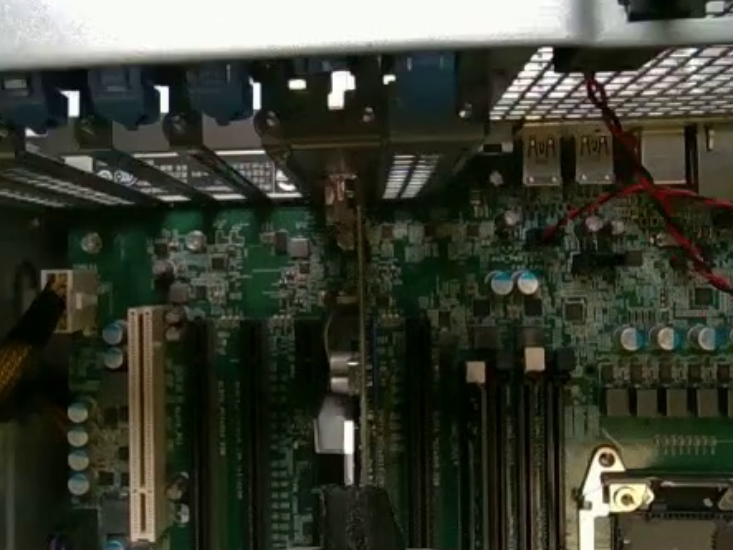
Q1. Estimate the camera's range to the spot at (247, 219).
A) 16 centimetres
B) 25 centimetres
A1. B

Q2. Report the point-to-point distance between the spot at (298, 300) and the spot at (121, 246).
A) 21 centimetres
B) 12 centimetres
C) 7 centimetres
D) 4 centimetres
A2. C

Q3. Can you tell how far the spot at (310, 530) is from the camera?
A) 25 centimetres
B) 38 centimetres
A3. A

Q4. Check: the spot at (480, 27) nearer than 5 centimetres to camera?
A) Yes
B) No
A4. B

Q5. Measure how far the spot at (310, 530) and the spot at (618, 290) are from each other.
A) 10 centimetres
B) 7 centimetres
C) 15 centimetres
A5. C

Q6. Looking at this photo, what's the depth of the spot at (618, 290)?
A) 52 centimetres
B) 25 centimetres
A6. B

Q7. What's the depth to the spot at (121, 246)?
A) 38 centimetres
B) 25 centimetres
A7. B

